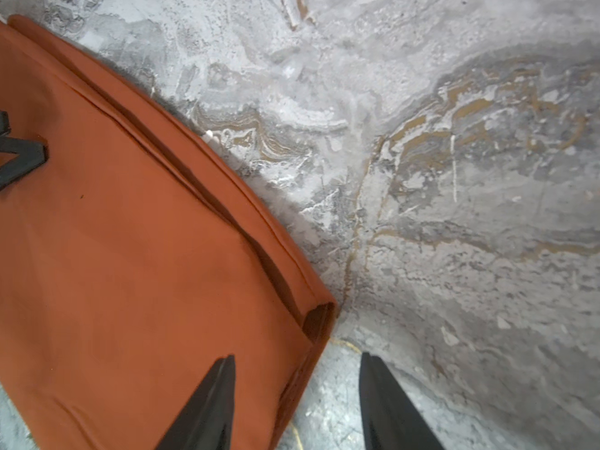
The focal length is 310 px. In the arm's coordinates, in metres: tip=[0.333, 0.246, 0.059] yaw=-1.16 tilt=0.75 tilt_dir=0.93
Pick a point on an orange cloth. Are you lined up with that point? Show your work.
Orange cloth: at (125, 270)
Where the gripper would land if lowered vertically: (349, 341)
Offset right in the image ≈ -0.146 m
Offset up in the image ≈ 0.025 m
Image right, in the arm's axes = (cos(yaw), sin(yaw)) = (cos(-1.16), sin(-1.16)) = (0.399, -0.917)
Image up, in the arm's axes = (-sin(yaw), cos(yaw)) = (0.917, 0.399)
Move = offset right · image right + offset up · image up = -0.146 · (0.399, -0.917) + 0.025 · (0.917, 0.399) = (-0.035, 0.144) m
Goal = tip + move = (0.333, 0.246) + (-0.035, 0.144) = (0.298, 0.390) m
Distance to move = √((-0.035)² + 0.144²) = 0.148 m
Lined up (within 0.02 m)? 0.148 ≥ 0.02, so no
